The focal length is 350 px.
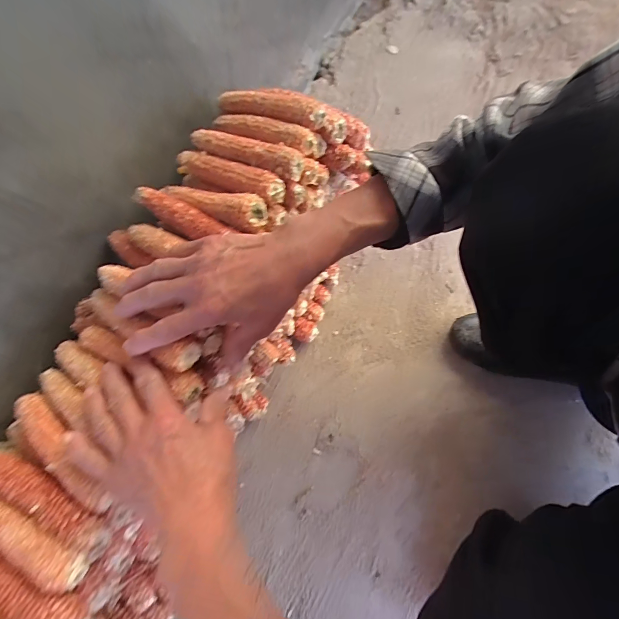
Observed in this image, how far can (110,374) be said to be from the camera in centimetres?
29.9

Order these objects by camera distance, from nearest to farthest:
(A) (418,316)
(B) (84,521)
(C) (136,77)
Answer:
(B) (84,521)
(C) (136,77)
(A) (418,316)

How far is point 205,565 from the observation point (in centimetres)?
20.1

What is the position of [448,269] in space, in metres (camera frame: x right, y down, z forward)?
(0.215, -0.062, 0.544)

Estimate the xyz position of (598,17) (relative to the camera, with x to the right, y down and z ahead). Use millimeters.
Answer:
(571, -577, 695)

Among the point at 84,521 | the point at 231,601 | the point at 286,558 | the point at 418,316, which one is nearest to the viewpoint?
the point at 231,601

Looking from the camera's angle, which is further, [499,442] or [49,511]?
[499,442]

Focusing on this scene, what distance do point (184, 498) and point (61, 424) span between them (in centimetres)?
16.1

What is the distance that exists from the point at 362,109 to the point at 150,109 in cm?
40.5

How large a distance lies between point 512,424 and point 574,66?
2.270ft

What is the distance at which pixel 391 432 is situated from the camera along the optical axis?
477 millimetres

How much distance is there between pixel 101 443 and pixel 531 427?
503mm

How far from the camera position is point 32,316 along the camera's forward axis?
1.196 ft

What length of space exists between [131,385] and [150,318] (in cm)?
6.1

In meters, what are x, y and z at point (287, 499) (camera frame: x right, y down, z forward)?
(-0.029, 0.247, 0.457)

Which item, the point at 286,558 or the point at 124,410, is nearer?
the point at 124,410

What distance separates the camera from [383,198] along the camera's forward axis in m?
0.276

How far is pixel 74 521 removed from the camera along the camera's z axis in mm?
270

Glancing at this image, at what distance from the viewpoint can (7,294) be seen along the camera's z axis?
0.330 metres

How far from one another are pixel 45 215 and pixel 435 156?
0.347 m

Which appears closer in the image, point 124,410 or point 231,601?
point 231,601

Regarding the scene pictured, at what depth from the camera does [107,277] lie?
335mm

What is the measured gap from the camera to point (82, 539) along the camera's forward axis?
0.266 m
